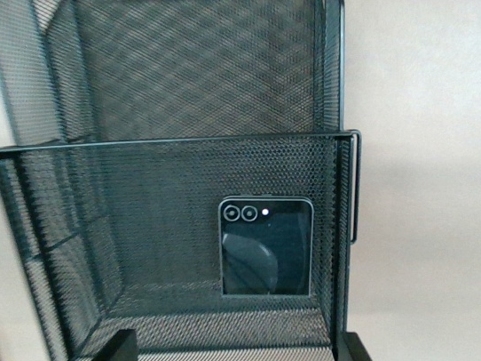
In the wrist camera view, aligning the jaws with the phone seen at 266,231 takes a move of 1.4cm right and 3.5cm up.
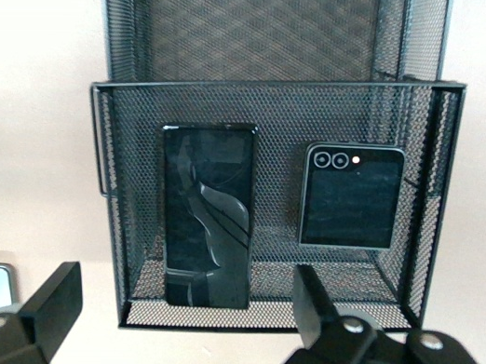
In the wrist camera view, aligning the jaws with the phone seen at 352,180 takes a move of 11.5cm right and 1.9cm up.
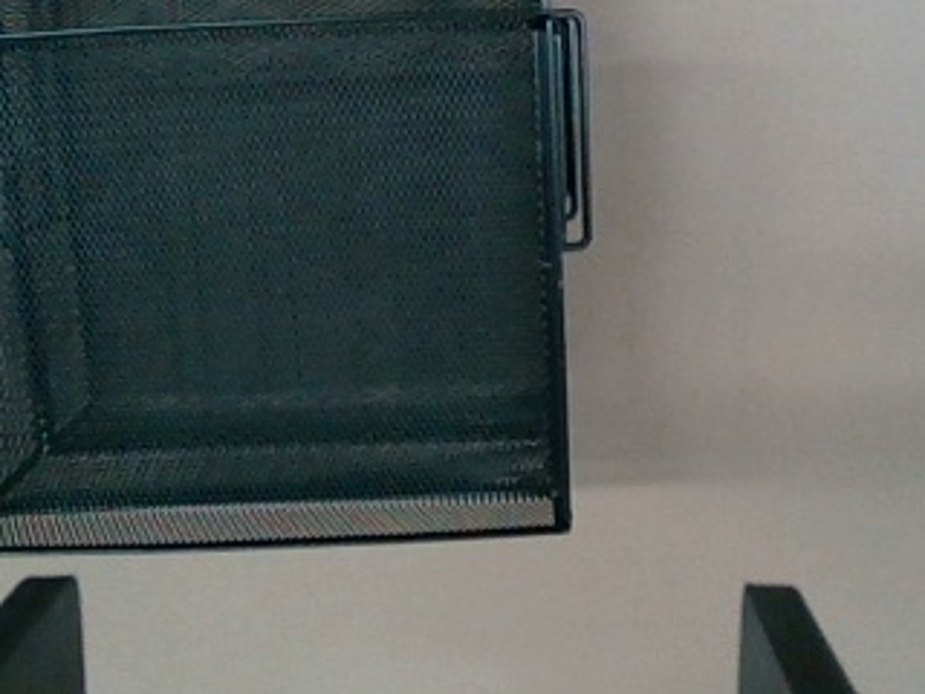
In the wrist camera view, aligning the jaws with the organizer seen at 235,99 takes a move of 11.3cm left and 6.6cm up.
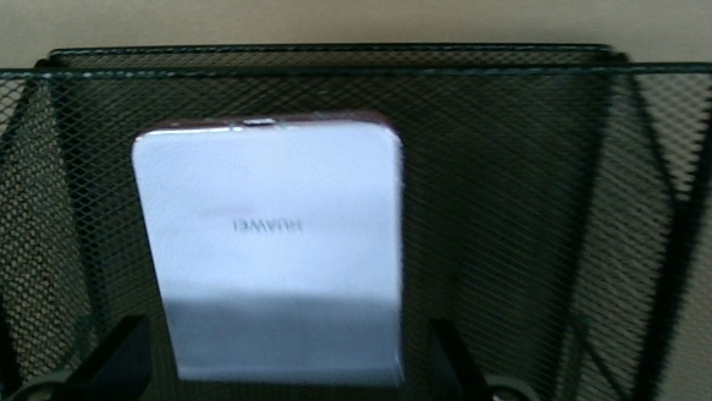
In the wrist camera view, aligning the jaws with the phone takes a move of 0.3cm left and 4.6cm up.
